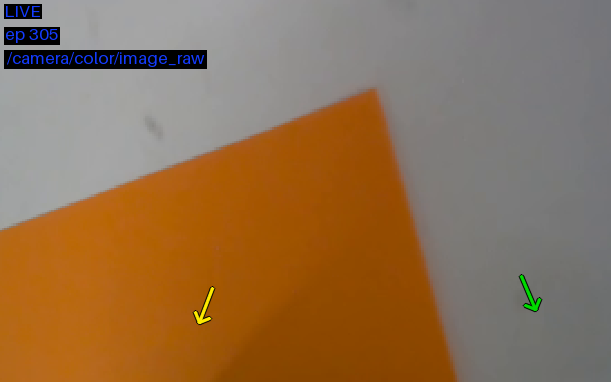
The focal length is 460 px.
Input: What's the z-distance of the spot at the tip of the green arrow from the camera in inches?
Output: 3.3 inches
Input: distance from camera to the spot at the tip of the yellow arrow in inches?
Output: 3.8 inches
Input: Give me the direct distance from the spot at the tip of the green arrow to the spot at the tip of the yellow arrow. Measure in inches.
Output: 2.3 inches
